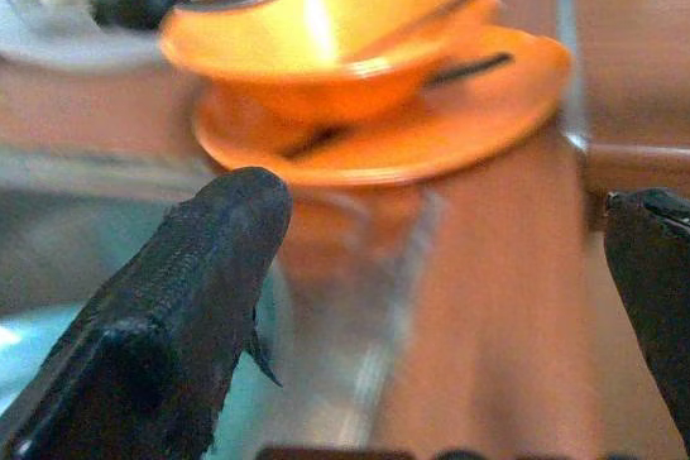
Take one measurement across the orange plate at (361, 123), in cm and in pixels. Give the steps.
True size ≈ 20.2 cm
Edge pixels: (213, 157), (568, 76)
Size in the image = sqrt((568 - 213)^2 + (157 - 76)^2) = 364 px
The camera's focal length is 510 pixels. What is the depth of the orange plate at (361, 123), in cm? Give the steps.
Depth = focal length * true size / size in the image = 510 * 20.2 / 364 = 28.3 cm
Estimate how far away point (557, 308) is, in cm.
18.9
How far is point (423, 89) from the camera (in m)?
0.325
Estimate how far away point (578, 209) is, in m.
0.235
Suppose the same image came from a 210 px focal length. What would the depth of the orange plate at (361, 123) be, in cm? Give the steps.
Depth = focal length * true size / size in the image = 210 * 20.2 / 364 = 11.7 cm
